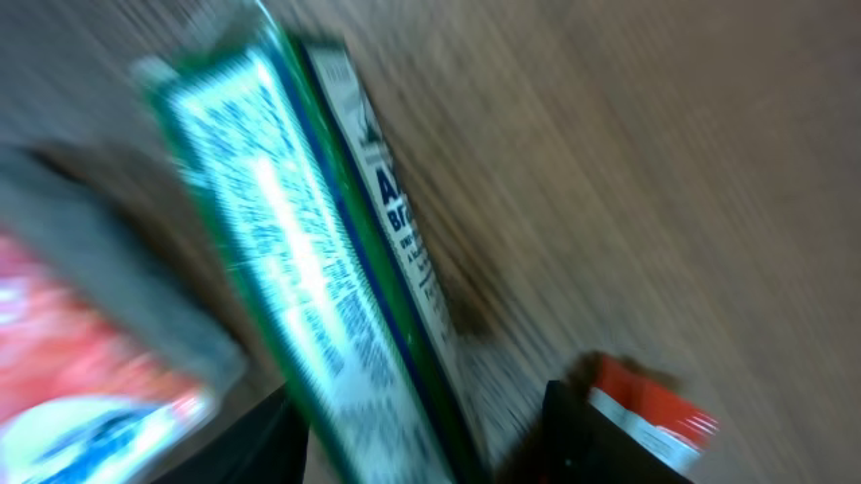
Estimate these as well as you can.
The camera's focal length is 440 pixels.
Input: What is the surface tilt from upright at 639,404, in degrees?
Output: 71
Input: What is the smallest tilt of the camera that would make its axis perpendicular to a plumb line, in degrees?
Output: 78
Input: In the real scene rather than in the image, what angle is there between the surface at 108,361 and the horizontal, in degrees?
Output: 18
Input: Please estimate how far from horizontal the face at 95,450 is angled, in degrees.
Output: 11
